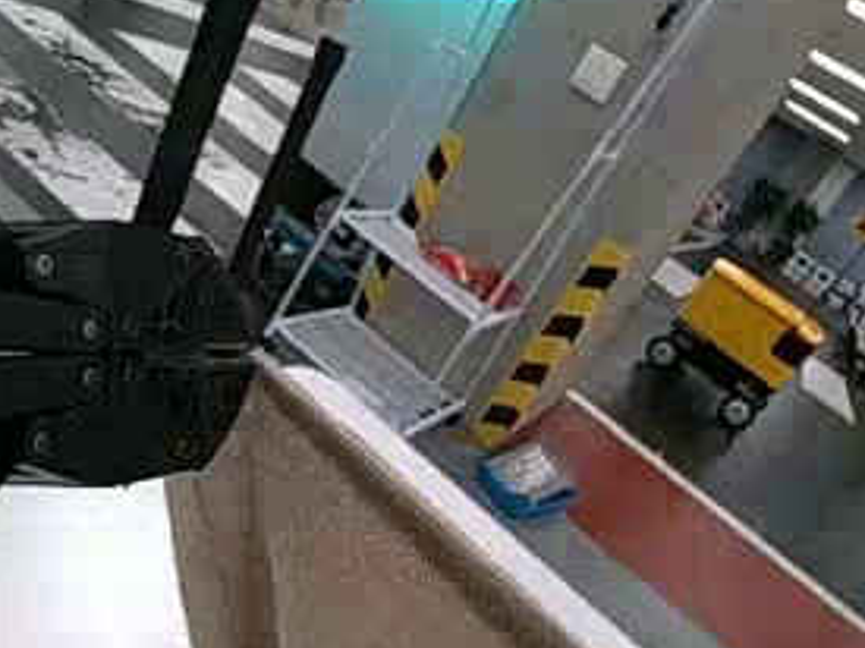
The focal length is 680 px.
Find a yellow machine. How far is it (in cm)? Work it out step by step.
Location: (743, 335)
Edges: (684, 305), (780, 381)
Size in the image = sqrt((780 - 684)^2 + (381 - 305)^2) = 122 px
Actual size: about 67.1 cm
Distance from the camera = focal length * actual size / size in the image = 680 * 67.1 / 122 = 374.0 cm
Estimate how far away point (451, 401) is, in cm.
226.2
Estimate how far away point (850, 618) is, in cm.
271.1
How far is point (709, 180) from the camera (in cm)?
237.1
